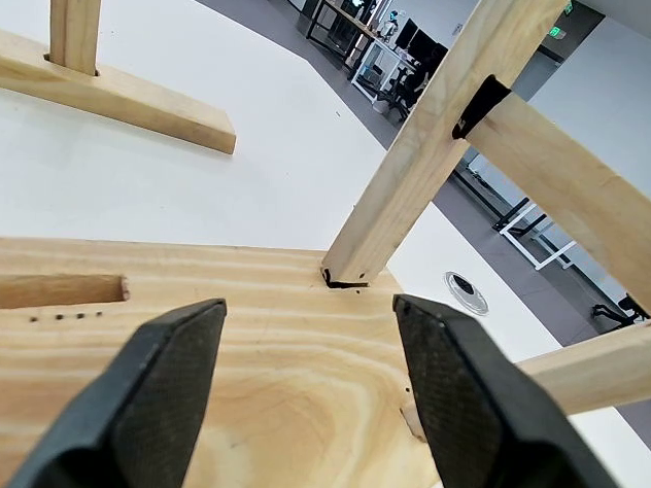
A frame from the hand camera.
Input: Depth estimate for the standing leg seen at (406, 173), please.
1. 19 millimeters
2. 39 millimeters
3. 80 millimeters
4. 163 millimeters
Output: 4
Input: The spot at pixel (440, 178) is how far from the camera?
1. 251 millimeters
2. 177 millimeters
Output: 2
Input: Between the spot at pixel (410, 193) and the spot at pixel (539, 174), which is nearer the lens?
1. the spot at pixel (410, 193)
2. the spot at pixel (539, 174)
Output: 2
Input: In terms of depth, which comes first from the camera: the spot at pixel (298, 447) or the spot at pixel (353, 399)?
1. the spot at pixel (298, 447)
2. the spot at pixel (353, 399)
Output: 1
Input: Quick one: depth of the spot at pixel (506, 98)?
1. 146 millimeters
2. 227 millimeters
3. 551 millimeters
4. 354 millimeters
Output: 1
